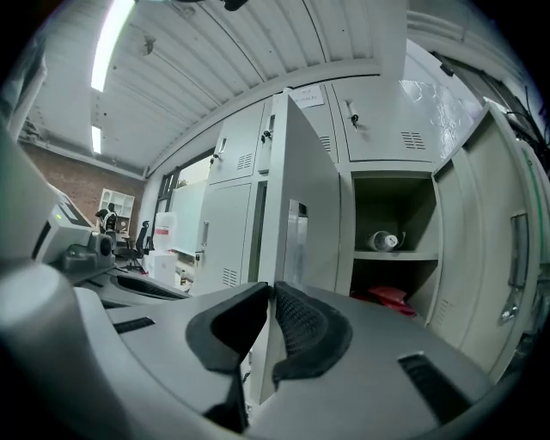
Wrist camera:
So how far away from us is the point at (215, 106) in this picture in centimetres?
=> 147 cm
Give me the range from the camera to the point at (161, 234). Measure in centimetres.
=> 128 cm
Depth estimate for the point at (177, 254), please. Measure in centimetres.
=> 221 cm
